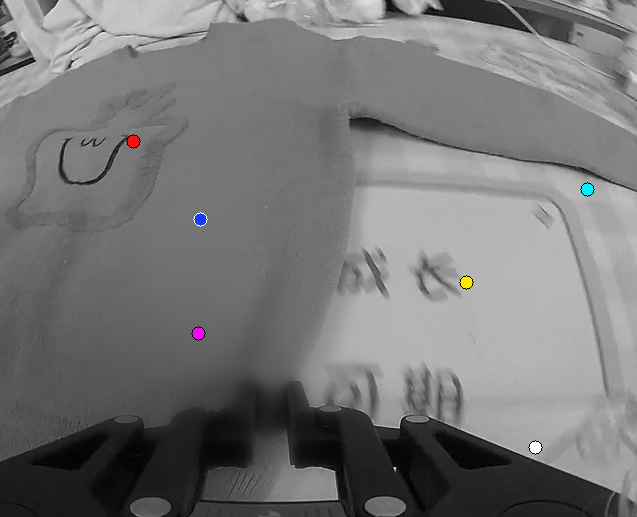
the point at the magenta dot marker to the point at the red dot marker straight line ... 0.175 m
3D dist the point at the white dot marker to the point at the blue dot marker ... 0.206 m
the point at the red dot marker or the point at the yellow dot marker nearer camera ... the point at the yellow dot marker
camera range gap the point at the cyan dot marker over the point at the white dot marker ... 0.088 m
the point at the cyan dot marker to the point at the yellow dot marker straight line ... 0.136 m
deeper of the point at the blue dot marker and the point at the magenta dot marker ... the point at the blue dot marker
